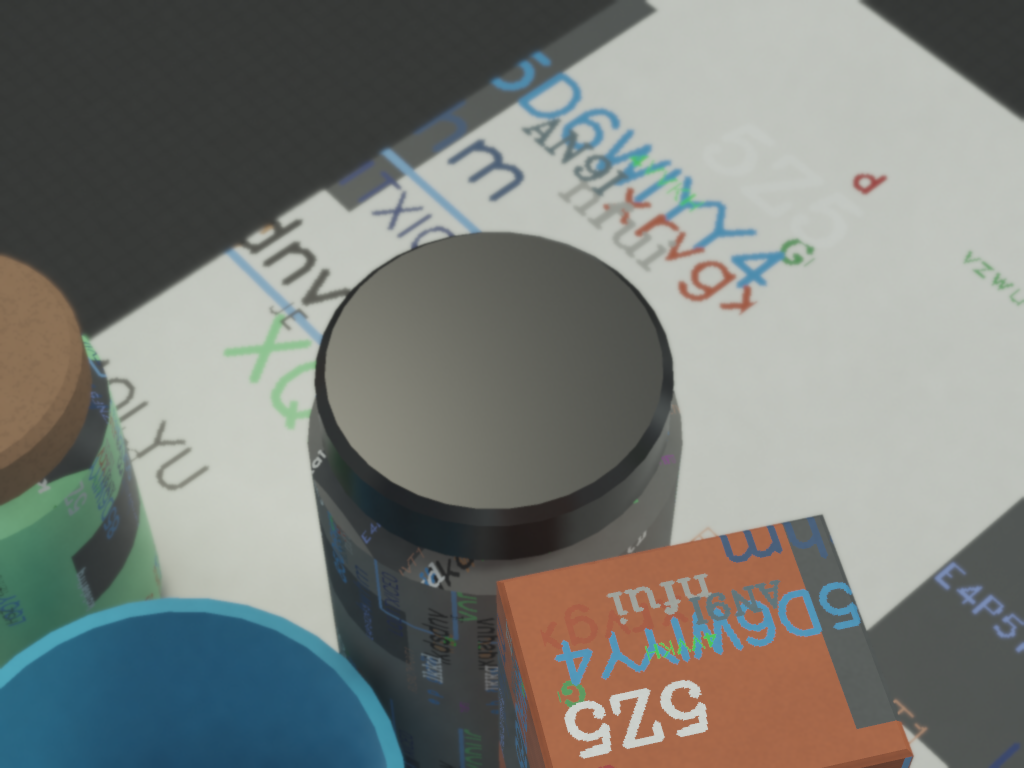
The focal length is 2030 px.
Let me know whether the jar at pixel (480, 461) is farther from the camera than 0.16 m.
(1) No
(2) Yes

(2) Yes

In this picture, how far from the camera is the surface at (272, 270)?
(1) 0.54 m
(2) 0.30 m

(1) 0.54 m

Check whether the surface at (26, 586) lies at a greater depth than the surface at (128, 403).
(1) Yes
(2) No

(2) No

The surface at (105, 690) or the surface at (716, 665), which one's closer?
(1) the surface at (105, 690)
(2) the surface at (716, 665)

(2) the surface at (716, 665)

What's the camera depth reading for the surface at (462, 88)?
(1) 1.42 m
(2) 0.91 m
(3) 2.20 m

(1) 1.42 m

